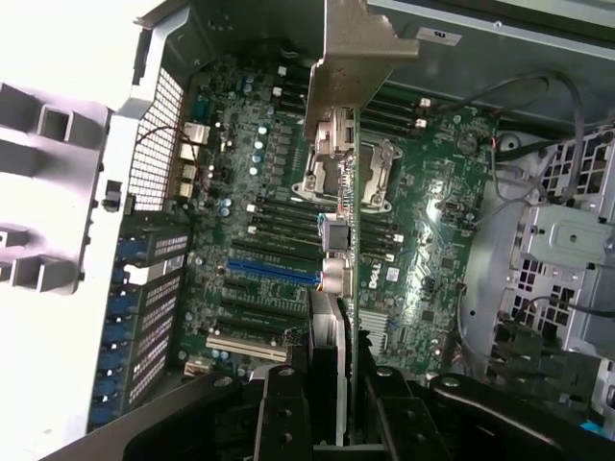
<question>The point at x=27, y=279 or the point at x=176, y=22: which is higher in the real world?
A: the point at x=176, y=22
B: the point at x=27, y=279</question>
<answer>A: the point at x=176, y=22</answer>
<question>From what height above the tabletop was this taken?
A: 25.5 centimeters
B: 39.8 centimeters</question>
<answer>B: 39.8 centimeters</answer>
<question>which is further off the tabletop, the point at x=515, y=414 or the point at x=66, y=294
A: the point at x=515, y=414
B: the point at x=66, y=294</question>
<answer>A: the point at x=515, y=414</answer>
